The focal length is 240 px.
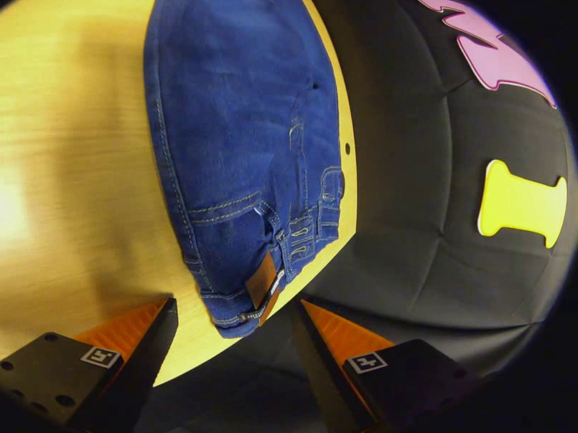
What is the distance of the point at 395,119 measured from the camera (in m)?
0.418

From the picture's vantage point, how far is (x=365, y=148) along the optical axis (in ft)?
1.642

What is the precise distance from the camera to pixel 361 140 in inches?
19.64

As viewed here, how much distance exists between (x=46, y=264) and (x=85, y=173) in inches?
2.26

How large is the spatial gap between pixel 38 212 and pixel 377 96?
1.857 feet

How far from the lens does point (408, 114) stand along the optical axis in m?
0.392

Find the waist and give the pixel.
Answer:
[255,282]

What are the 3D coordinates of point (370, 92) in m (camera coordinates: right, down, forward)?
(0.203, -0.305, 0.423)

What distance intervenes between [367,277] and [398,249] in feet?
0.456

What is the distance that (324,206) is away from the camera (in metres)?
0.320

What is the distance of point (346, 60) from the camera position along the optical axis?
0.413 m

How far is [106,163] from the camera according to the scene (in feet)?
0.279

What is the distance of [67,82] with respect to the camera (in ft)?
0.168

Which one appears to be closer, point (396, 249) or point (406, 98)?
point (406, 98)

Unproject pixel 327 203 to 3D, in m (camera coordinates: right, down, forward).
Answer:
(0.056, -0.021, 0.332)

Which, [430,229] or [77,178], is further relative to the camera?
[430,229]

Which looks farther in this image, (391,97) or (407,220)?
(407,220)

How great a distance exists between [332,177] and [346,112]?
0.222 meters
